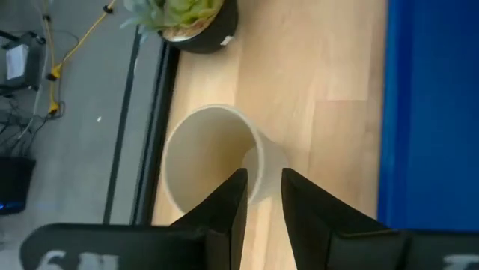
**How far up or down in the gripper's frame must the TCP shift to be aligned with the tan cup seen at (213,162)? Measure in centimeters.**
down 3.5 centimeters

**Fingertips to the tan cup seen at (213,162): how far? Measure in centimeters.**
around 10.3 centimeters

